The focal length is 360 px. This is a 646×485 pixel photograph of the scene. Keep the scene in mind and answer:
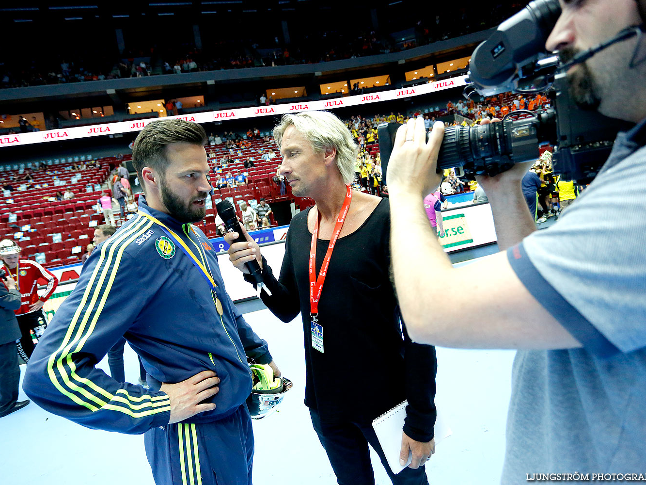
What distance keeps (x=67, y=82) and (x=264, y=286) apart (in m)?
24.0

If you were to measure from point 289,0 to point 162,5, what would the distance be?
9030 mm

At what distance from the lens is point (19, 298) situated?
365 centimetres

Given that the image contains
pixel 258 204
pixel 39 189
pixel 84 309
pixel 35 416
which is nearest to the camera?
pixel 84 309

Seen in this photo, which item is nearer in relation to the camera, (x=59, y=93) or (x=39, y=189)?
(x=39, y=189)

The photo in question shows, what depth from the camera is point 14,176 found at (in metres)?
17.2

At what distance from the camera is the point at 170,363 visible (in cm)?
123

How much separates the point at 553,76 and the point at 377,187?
11.8 meters

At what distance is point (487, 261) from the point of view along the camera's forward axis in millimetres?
511

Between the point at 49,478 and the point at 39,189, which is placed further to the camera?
the point at 39,189

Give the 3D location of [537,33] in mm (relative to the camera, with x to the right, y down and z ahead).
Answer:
(392, -383, 671)

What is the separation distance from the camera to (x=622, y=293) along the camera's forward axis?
1.33ft

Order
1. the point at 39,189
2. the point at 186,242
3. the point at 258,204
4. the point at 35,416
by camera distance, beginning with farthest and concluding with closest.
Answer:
the point at 39,189 > the point at 258,204 > the point at 35,416 > the point at 186,242

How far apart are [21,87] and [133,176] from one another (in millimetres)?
7752

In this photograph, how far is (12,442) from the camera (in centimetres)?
306

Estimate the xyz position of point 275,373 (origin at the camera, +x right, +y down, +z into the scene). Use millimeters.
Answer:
(-237, 641, 1736)

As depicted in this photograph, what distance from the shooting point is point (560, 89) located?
0.64 metres

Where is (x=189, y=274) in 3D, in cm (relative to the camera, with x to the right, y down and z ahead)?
(-50, 12, 131)

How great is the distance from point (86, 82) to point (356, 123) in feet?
53.9

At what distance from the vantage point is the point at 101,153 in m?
20.9

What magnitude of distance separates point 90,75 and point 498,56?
26199mm

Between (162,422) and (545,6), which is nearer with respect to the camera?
(545,6)

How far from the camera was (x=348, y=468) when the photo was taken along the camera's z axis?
1.48m
